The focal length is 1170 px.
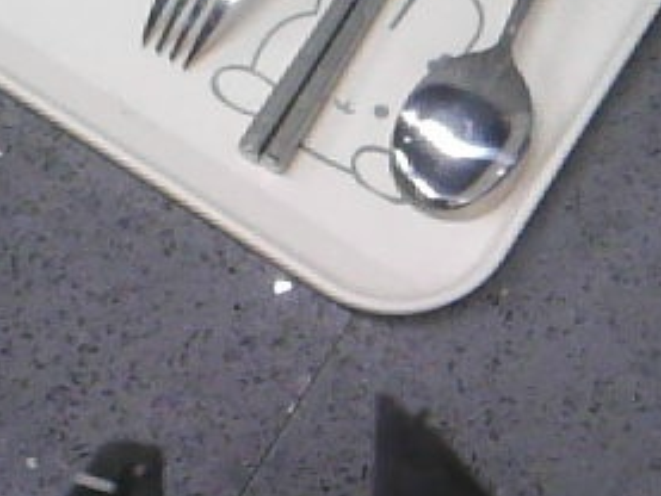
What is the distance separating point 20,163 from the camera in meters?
0.324

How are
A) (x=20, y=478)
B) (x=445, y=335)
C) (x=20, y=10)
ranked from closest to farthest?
(x=20, y=478) → (x=445, y=335) → (x=20, y=10)

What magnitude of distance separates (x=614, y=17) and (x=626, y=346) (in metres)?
0.100

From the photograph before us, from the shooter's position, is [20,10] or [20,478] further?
[20,10]

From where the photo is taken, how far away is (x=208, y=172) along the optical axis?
0.326 meters

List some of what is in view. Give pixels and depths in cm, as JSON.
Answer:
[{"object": "grey rabbit drawing", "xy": [375, 48], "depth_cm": 34.4}]

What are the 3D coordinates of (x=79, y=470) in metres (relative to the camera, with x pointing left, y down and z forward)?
(0.064, 0.057, 0.297)

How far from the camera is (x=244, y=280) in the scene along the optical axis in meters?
0.317

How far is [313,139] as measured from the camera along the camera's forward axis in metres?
0.333

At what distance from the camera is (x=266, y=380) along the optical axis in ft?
1.013

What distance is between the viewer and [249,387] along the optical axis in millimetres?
308

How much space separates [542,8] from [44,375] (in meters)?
0.179

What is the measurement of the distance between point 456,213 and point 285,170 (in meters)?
0.049

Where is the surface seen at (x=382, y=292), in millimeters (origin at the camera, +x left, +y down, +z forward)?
(-14, 12, 314)

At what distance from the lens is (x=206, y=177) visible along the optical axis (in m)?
0.325

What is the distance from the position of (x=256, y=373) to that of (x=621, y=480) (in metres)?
0.097

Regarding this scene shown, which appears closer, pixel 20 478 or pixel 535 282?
pixel 20 478

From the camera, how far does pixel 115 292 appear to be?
1.029 feet
